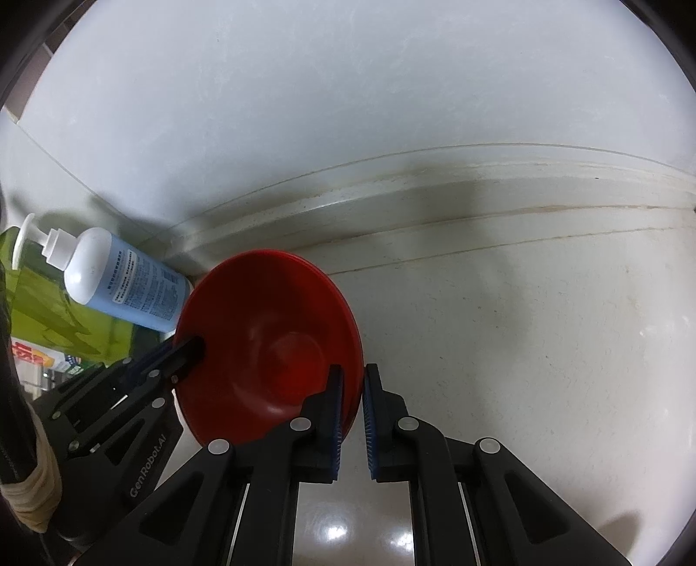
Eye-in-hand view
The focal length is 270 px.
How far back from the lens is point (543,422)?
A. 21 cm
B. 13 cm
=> B
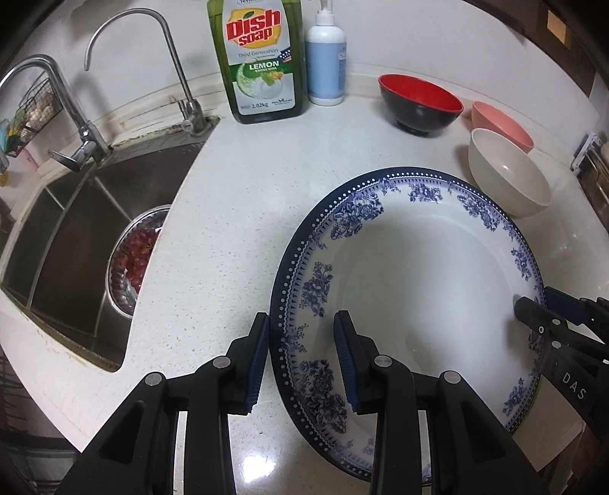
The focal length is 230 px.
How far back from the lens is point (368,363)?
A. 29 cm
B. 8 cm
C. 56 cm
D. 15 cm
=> B
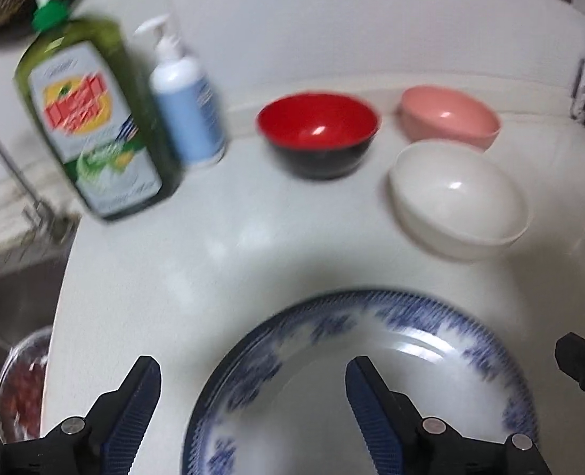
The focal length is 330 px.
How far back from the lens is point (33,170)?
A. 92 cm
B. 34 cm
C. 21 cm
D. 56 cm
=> B
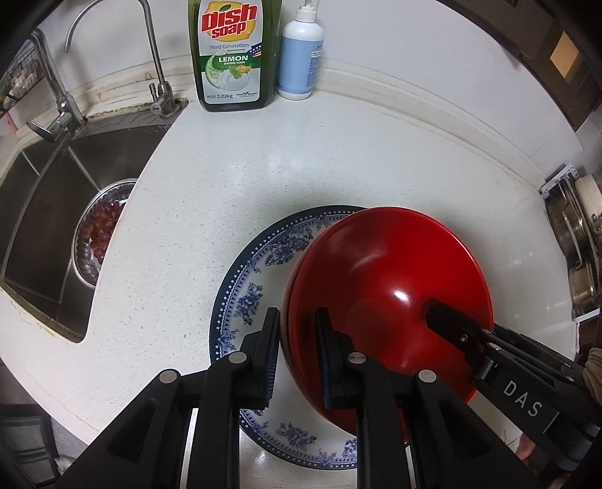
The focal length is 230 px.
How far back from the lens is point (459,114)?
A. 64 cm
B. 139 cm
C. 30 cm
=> C
